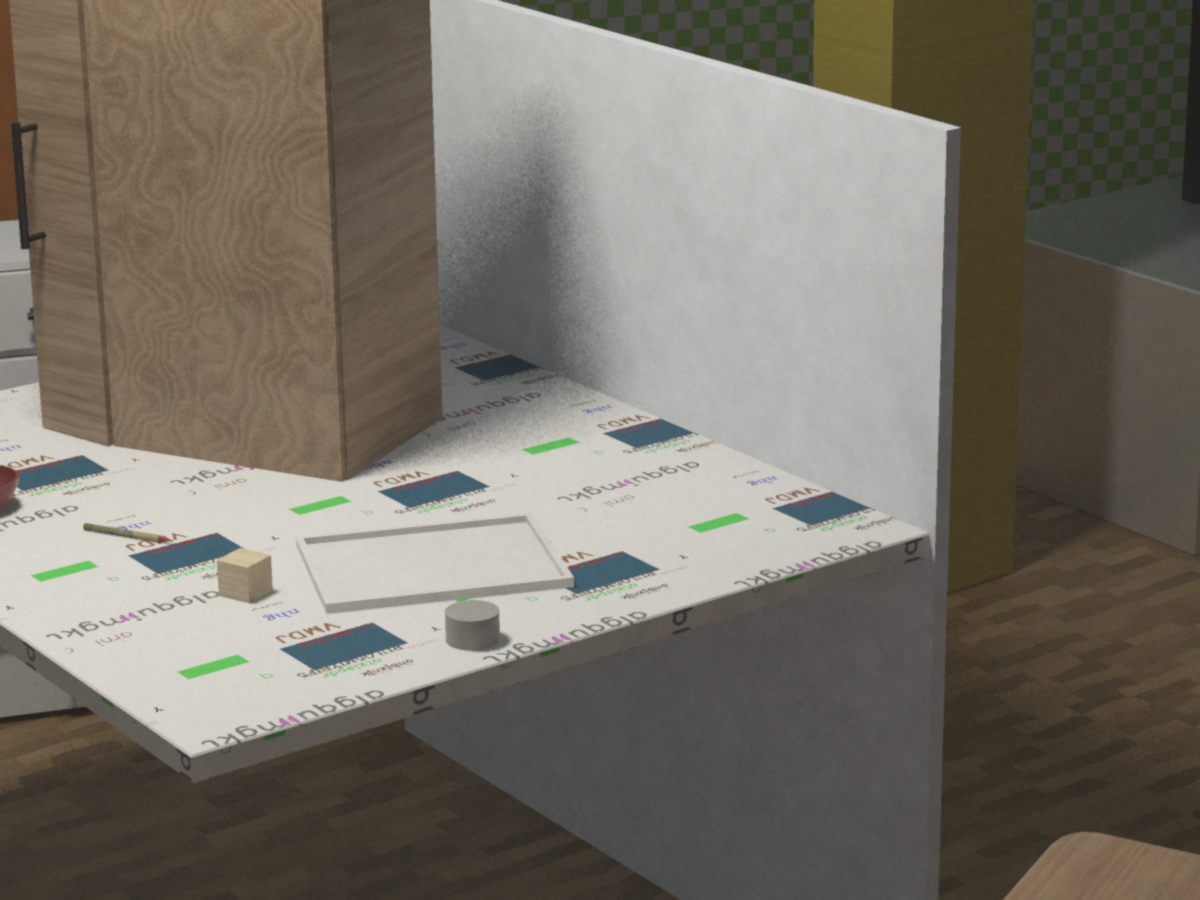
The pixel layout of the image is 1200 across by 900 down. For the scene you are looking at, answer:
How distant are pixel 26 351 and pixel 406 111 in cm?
109.1

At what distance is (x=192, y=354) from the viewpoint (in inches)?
141.48

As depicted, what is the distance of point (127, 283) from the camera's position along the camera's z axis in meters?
3.601

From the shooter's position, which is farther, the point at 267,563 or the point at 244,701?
the point at 267,563

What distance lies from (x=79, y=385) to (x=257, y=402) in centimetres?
25.1

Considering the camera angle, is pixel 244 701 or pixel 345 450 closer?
pixel 244 701

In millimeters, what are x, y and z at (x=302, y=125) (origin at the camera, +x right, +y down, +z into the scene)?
(-332, -362, 3430)

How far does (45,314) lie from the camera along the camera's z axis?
3.687 metres

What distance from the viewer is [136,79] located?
350.5cm

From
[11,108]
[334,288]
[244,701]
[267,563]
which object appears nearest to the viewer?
[244,701]

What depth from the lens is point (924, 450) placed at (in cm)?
336.5

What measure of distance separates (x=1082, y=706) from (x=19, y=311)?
1645 mm

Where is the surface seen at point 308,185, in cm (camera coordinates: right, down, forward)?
(-32.8, -29.7, 345.2)

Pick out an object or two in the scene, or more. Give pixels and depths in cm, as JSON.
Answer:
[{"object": "pen", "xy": [125, 533], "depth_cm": 340.0}, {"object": "cylinder", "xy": [472, 625], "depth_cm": 308.8}]

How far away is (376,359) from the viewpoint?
3.590m

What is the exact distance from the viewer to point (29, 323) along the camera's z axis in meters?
4.424

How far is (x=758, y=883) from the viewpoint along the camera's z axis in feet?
12.465

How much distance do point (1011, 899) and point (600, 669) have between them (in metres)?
1.094
